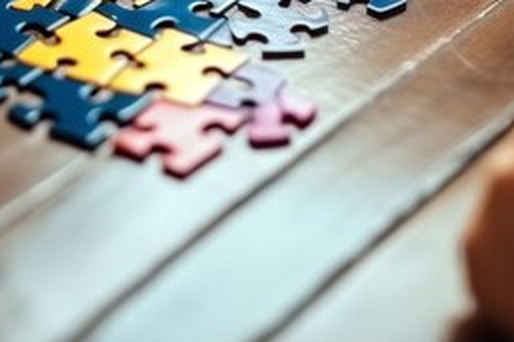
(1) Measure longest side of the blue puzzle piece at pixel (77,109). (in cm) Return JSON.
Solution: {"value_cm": 5}
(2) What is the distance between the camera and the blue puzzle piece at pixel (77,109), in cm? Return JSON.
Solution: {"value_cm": 83}
